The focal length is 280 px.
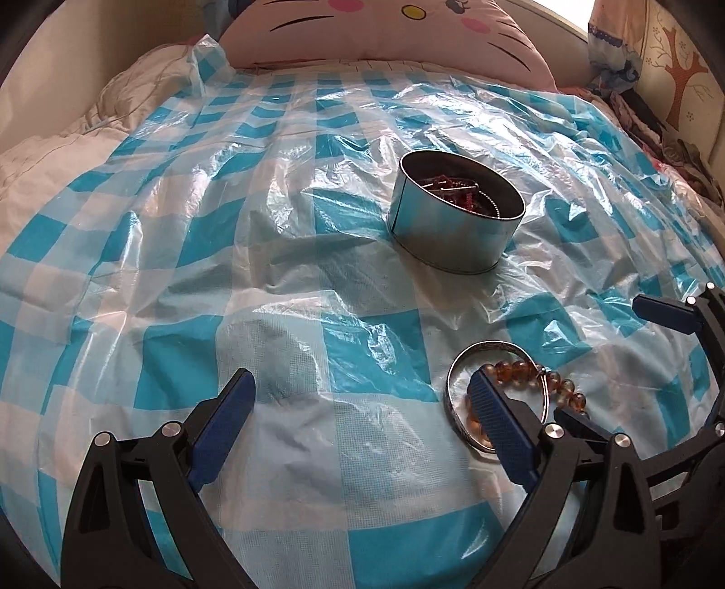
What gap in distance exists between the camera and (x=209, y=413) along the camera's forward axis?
76 millimetres

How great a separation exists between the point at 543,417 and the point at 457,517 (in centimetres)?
7.7

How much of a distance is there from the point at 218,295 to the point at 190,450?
4.42 inches

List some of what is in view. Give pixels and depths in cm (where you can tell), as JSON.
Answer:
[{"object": "bangle", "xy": [489, 345]}, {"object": "beads", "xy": [517, 369], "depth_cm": 13.3}, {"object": "blue-and-white plastic sheet", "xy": [181, 281], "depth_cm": 15.9}, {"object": "tin", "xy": [456, 227], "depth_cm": 15.9}]

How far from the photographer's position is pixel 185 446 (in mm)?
61

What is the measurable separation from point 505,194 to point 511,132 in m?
0.231

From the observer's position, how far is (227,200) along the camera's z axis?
0.669 feet

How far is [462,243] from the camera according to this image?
16.6cm

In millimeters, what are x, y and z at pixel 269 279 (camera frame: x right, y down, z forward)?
(-56, -9, 165)

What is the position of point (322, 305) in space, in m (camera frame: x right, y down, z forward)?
(-0.021, 0.006, 0.156)

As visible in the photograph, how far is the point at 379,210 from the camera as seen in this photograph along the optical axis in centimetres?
20.7

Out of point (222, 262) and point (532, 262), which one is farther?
point (532, 262)

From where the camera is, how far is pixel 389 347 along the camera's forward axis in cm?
14.2

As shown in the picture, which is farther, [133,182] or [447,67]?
[447,67]

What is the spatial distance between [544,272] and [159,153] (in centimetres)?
44.1

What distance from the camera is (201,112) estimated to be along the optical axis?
0.365 metres

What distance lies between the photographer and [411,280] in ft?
0.543
